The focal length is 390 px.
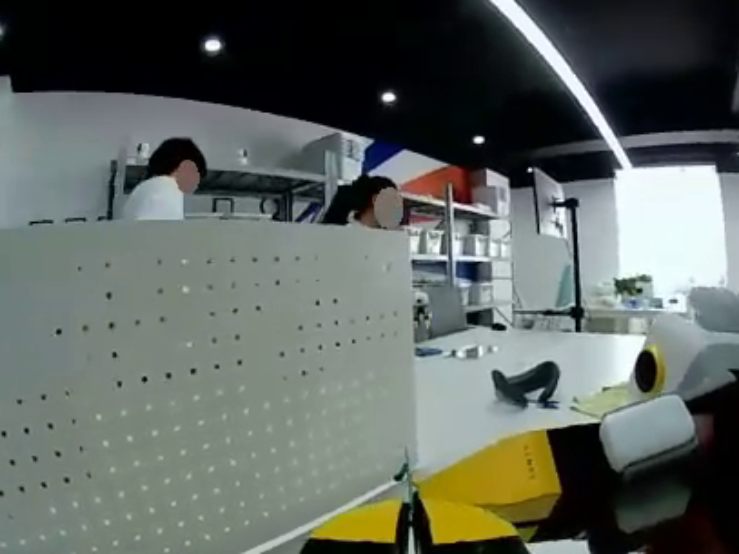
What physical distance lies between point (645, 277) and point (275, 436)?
3.957 meters

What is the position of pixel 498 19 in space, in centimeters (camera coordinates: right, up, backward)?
(89.0, 196.7, -228.6)

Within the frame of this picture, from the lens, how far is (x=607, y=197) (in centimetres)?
469.0

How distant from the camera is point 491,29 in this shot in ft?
7.995

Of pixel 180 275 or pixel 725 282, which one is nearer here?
pixel 180 275

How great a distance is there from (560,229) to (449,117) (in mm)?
2596

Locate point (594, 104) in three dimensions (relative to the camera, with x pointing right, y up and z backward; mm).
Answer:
(1957, 1625, -2777)

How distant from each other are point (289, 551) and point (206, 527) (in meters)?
0.106

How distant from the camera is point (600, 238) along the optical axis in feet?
15.558

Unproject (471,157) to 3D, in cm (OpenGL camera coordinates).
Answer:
(135.4, 166.8, -496.5)

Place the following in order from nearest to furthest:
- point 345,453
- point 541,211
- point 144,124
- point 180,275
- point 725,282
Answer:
point 180,275 < point 345,453 < point 541,211 < point 144,124 < point 725,282

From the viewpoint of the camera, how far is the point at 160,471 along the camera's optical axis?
0.969 ft

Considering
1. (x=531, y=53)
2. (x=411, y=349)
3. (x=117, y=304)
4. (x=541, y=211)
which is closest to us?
(x=117, y=304)

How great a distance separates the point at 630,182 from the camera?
450.2 centimetres

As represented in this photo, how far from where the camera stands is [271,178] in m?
2.670

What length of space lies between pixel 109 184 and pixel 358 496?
8.672 ft

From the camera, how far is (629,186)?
14.814 feet

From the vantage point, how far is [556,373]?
82.3 centimetres

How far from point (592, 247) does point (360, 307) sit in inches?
211.54

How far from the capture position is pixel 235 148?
114.09 inches

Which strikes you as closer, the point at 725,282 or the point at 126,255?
the point at 126,255

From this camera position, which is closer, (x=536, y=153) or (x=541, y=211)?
(x=541, y=211)

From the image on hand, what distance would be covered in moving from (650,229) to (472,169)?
2711 mm
